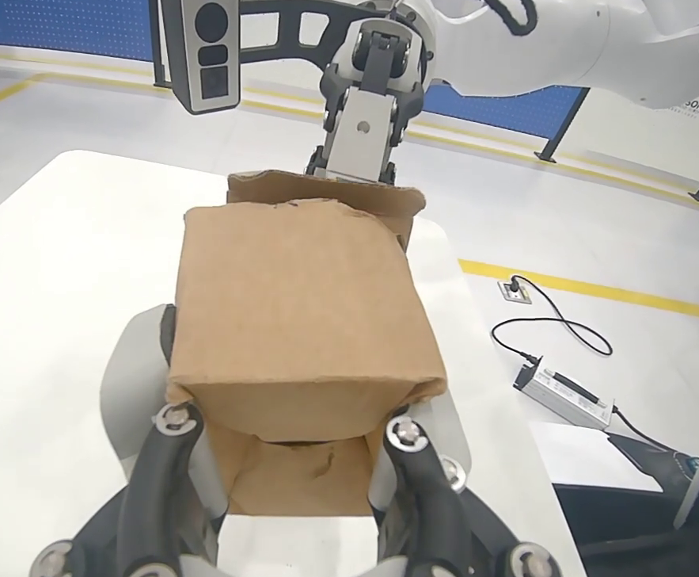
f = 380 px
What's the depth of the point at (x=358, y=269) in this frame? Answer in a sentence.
From the lens, the point at (x=358, y=269) is about 118 mm away.

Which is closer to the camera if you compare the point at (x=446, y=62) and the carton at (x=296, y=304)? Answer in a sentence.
For the point at (x=446, y=62) versus the carton at (x=296, y=304), closer to the camera is the carton at (x=296, y=304).

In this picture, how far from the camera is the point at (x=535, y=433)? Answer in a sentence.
The point at (x=535, y=433) has a depth from the camera of 702 mm.

